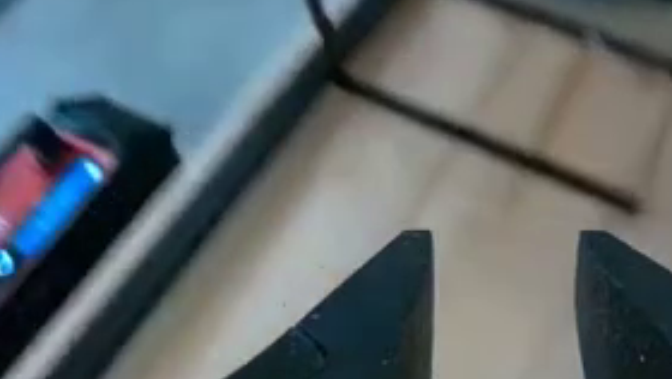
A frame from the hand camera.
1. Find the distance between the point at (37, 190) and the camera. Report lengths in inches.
Approx. 42.3 in.
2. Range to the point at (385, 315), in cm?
Approx. 7.8 cm.
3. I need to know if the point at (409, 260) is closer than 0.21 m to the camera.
Yes.
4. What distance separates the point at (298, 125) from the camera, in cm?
Approx. 49.0 cm.
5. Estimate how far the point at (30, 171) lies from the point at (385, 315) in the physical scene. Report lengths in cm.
Approx. 107.8 cm.
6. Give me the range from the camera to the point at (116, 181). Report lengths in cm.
Approx. 108.7 cm.
